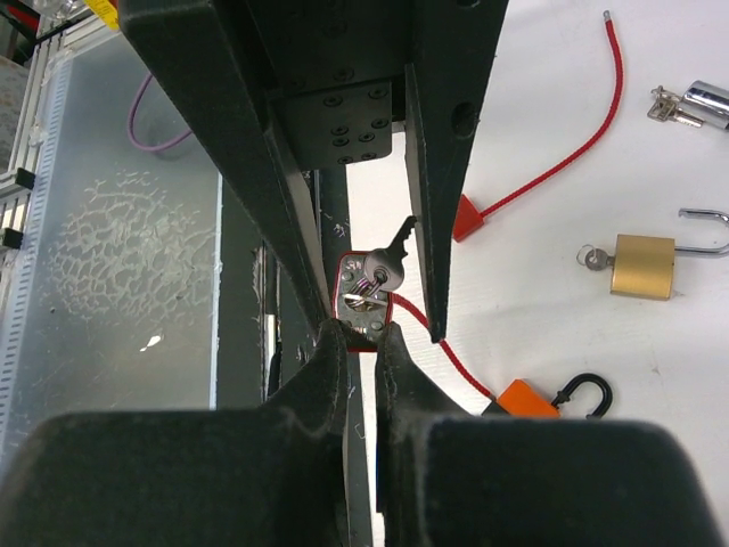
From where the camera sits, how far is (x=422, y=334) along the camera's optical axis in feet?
1.328

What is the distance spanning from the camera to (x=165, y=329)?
520mm

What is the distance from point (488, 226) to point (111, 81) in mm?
668

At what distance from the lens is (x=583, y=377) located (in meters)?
0.342

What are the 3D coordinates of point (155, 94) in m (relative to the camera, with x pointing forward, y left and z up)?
(0.659, 0.318, 0.276)

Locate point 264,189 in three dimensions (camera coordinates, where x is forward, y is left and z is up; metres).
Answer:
(0.131, 0.030, 0.026)

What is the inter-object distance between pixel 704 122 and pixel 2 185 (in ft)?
3.056

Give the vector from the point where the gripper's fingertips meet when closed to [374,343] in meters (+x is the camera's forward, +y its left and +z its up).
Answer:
(-0.028, -0.002, 0.001)

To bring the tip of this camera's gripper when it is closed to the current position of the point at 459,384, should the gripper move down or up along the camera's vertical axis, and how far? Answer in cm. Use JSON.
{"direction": "down", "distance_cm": 7.2}

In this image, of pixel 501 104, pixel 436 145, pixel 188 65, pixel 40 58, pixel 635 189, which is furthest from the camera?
pixel 40 58

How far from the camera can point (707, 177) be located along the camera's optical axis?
351 mm

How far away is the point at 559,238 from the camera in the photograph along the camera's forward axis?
0.382m

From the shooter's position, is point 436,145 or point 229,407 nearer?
point 436,145

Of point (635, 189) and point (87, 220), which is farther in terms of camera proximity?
point (87, 220)

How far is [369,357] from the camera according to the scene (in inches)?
4.34

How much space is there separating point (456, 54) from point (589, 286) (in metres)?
0.305

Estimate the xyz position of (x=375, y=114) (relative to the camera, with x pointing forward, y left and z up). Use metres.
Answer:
(0.156, -0.002, 0.058)

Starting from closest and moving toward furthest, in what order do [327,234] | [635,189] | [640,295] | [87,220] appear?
[640,295], [635,189], [327,234], [87,220]

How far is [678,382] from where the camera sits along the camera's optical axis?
32.2cm

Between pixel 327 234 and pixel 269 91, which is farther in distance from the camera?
pixel 327 234

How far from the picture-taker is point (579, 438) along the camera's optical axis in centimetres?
3.3

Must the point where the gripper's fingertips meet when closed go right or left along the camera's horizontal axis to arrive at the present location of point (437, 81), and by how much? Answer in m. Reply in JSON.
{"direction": "right", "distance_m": 0.019}

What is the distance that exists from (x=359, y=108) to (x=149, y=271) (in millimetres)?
490

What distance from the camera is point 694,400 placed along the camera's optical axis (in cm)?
31.5

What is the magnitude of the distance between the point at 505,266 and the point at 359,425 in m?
0.333

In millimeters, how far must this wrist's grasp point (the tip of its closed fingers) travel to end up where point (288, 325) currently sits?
323

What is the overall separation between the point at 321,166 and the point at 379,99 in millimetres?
45
